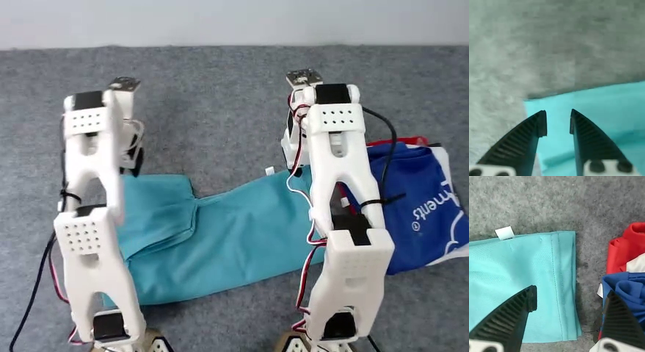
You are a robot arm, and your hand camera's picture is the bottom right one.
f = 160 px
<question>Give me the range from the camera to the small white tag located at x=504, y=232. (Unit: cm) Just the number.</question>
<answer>16.1</answer>
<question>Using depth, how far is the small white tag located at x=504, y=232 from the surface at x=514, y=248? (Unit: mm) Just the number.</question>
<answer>18</answer>
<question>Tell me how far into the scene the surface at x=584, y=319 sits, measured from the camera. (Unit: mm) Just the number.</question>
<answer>219</answer>
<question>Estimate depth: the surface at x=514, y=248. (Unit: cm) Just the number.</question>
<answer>16.8</answer>
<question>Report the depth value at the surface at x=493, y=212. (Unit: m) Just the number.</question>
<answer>0.156</answer>
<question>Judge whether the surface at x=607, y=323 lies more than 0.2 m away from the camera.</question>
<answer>No</answer>
